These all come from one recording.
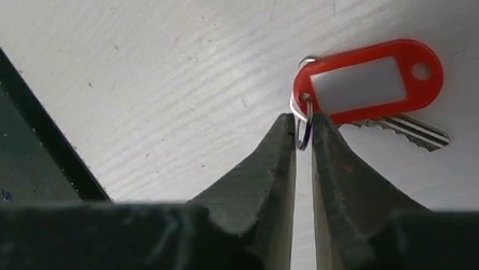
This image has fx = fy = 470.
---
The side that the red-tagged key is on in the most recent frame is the right.
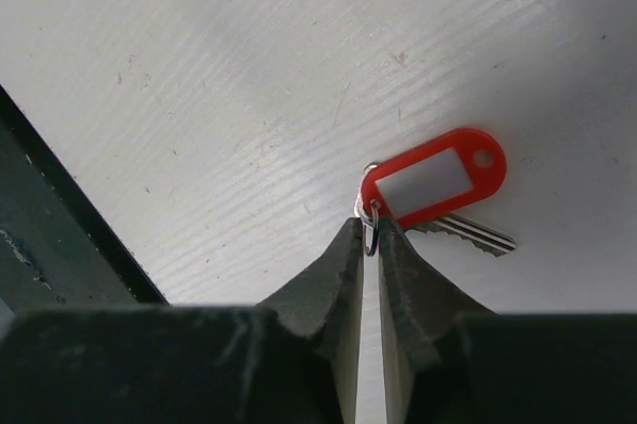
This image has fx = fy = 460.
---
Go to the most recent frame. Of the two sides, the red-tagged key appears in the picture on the right.
